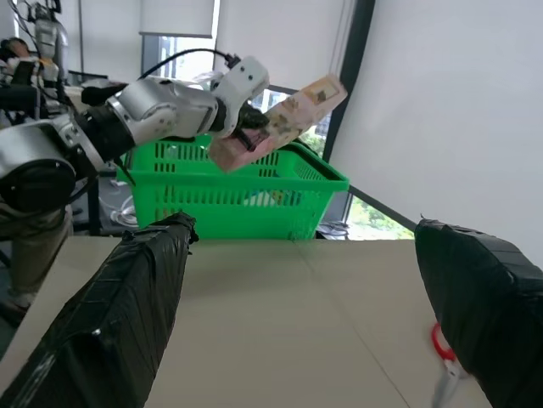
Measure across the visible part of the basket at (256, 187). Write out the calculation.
Actual size ≈ 37.4 cm
Edges: (132, 186), (346, 188)
Apparent size = sqrt((346 - 132)^2 + (188 - 186)^2) = 214 px
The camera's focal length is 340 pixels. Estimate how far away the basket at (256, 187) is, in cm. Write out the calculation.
Depth = focal length * actual size / apparent size = 340 * 37.4 / 214 = 59.4 cm
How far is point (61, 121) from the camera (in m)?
0.330
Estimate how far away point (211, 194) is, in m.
0.567
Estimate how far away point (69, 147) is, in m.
0.317
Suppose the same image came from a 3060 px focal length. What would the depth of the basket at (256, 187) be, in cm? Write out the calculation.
Depth = focal length * actual size / apparent size = 3060 * 37.4 / 214 = 534.8 cm
